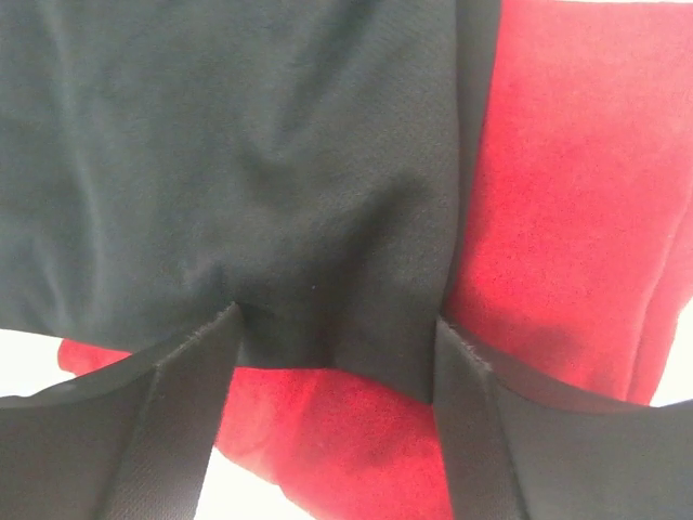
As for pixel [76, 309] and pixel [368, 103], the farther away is pixel [76, 309].
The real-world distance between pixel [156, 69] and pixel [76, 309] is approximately 10 cm.
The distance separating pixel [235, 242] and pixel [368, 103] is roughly 6 cm.
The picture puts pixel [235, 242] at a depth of 14 cm.
